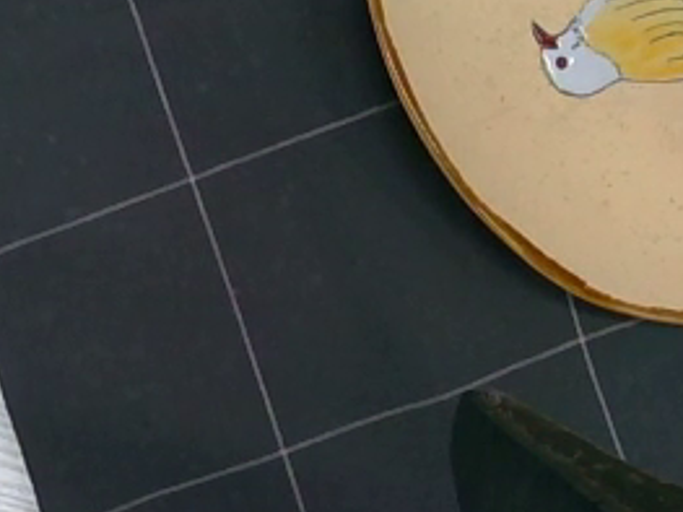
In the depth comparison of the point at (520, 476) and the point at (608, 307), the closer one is the point at (520, 476).
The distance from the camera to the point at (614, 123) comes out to 31 centimeters.
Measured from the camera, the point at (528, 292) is 32 centimeters away.
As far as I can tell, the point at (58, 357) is 30 centimeters from the camera.
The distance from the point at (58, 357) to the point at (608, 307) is 16 centimeters.
